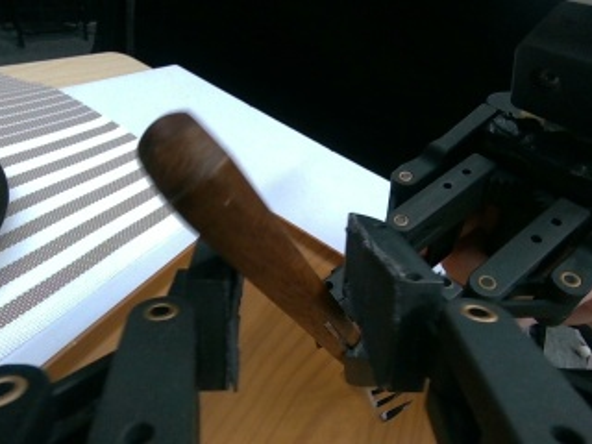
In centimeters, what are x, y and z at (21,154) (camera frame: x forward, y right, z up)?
(29.7, -21.7, 5.3)

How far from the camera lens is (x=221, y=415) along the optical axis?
0.204 metres

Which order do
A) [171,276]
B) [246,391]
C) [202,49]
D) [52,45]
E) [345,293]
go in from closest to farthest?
[345,293], [246,391], [171,276], [202,49], [52,45]

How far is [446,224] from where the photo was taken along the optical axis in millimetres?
161

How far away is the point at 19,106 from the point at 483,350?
0.417 metres

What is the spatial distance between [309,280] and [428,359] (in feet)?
0.114

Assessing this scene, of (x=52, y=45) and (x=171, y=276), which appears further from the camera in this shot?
(x=52, y=45)

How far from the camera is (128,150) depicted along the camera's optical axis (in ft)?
1.164

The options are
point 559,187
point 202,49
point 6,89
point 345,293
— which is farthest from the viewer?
point 202,49

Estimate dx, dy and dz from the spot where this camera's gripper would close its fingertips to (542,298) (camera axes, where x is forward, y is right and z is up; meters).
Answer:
(0.014, 0.075, -0.016)

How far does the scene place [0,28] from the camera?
2.009m

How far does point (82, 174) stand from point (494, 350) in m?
0.319

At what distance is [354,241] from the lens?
3.91 inches

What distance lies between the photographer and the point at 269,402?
22.0 cm

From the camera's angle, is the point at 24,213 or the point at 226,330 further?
the point at 24,213

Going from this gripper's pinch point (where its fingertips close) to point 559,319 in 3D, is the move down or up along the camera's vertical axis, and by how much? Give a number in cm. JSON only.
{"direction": "down", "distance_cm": 2.1}

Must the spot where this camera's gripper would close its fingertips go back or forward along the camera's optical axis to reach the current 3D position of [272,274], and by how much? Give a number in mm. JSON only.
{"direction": "back", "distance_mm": 36}

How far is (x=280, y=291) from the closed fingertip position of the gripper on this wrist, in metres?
0.018

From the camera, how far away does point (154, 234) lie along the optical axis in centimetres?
28.8

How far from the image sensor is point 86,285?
232 millimetres

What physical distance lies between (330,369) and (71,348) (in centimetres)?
15.0

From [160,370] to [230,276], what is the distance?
0.024 m

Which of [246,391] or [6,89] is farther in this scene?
[6,89]

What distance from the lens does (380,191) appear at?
1.539 ft

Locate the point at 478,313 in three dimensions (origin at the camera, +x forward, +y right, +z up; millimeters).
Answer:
(77, 33, -17)

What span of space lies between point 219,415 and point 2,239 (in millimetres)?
171

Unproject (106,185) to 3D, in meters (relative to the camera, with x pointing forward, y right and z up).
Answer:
(0.307, -0.151, 0.029)
